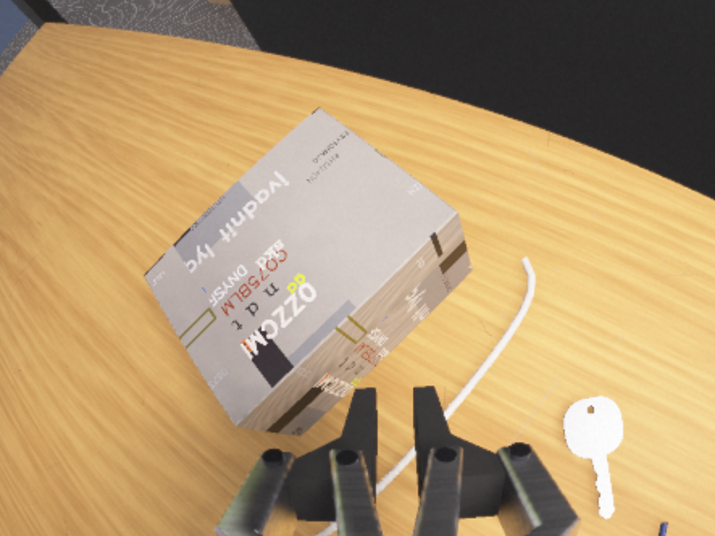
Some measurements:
Subtracting the depth of the key near (594, 441) from that of the spot at (83, 160) gives 20.3cm.
The depth of the box near (307, 275) is 18.6cm.
Measured from the camera, the closer of the spot at (70, 110) and the spot at (321, 233) is the spot at (321, 233).
The z-distance from the camera to the spot at (31, 394) is 29.7cm.
The distance from the box near (307, 275) to the key near (594, 441) is 14.3cm.
The z-distance from the camera to the spot at (41, 422) is 28.4cm.
The segment joining the spot at (83, 160) and the spot at (70, 110) has a length of 10.7cm.
